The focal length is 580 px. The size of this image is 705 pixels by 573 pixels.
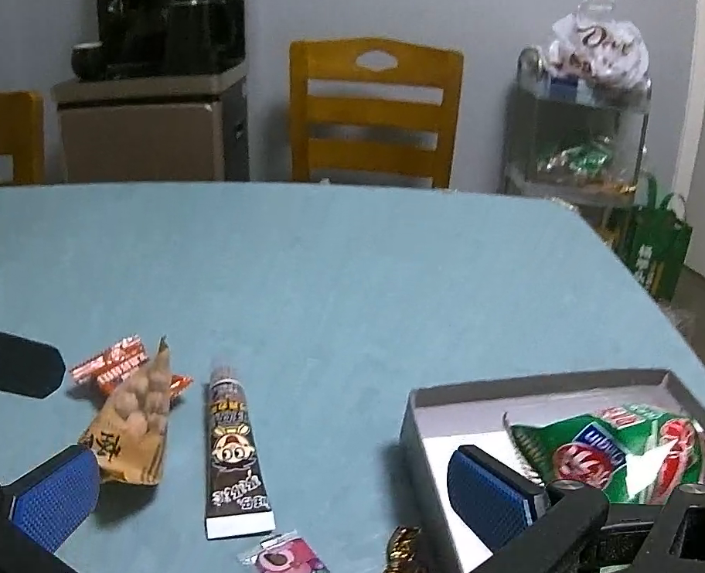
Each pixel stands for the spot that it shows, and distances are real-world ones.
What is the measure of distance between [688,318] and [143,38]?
72.63 inches

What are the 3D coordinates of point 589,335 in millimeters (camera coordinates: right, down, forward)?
(203, 39, 462)

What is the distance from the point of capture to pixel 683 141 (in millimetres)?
1567

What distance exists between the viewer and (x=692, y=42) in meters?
1.424

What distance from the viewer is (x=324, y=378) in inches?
15.64

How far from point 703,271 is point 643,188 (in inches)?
45.34

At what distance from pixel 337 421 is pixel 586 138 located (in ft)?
4.620

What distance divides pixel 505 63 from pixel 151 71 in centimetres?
95.0

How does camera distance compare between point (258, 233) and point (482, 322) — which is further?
point (258, 233)

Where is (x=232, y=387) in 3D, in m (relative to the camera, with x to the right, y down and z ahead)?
(-0.076, 0.064, 0.356)

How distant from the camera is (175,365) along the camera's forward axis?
400mm

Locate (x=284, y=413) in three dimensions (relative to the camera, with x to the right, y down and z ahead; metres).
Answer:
(-0.043, 0.081, 0.361)

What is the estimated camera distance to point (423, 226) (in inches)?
25.40

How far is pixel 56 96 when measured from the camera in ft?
3.946

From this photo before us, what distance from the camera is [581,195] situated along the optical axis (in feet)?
4.696

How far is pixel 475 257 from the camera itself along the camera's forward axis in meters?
0.584

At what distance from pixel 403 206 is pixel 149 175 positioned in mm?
808

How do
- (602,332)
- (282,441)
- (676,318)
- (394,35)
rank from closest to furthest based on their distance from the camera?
(282,441)
(602,332)
(394,35)
(676,318)

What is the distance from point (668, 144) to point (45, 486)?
188.8cm

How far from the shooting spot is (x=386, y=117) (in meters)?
1.420

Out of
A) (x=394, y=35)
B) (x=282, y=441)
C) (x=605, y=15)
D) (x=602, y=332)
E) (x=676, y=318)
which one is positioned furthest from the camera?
(x=676, y=318)

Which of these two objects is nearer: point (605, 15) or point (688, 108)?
point (605, 15)

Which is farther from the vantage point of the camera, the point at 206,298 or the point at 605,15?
the point at 605,15
